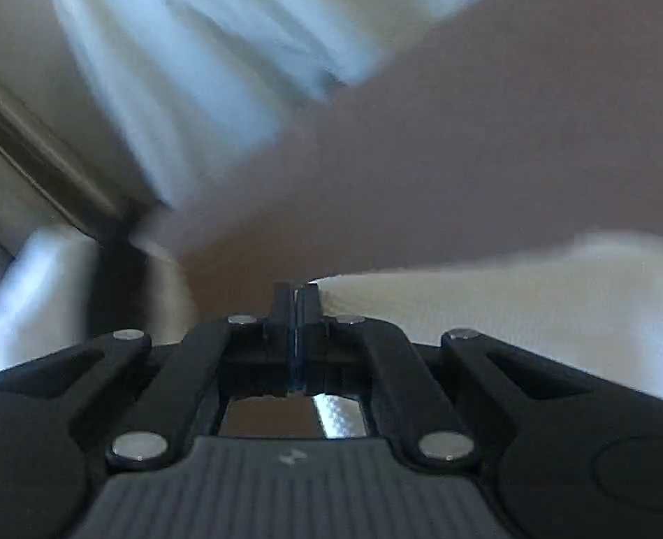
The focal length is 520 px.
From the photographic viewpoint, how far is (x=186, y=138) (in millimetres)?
872

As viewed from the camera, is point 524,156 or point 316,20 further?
point 316,20

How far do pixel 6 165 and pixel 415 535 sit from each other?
114.7 centimetres

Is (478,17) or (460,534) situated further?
(478,17)

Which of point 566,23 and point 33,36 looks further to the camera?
point 33,36

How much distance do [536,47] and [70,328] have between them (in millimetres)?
500

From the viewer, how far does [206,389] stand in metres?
0.084

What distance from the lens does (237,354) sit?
0.105 m

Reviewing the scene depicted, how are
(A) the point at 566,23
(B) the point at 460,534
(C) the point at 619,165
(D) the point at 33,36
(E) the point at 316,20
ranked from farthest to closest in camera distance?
(D) the point at 33,36, (E) the point at 316,20, (A) the point at 566,23, (C) the point at 619,165, (B) the point at 460,534

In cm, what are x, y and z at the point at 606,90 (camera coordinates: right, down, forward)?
(24.0, -14.3, 38.6)

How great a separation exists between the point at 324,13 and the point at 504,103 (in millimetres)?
382

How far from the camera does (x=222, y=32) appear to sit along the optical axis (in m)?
0.761

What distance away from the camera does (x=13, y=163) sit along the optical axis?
3.126 ft

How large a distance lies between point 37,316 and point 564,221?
1.284 feet

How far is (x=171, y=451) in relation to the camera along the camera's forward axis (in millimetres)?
67

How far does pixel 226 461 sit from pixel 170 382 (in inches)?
0.85

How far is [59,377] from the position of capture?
3.20 inches

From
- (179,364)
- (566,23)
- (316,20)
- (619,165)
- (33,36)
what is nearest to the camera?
(179,364)

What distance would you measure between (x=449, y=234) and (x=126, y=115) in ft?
2.202

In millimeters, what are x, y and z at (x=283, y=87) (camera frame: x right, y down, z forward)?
(-77, -300, 832)

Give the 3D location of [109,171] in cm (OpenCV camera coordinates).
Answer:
(-50.0, -21.2, 109.4)

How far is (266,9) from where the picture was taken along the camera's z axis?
721mm

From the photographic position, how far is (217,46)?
2.525 ft
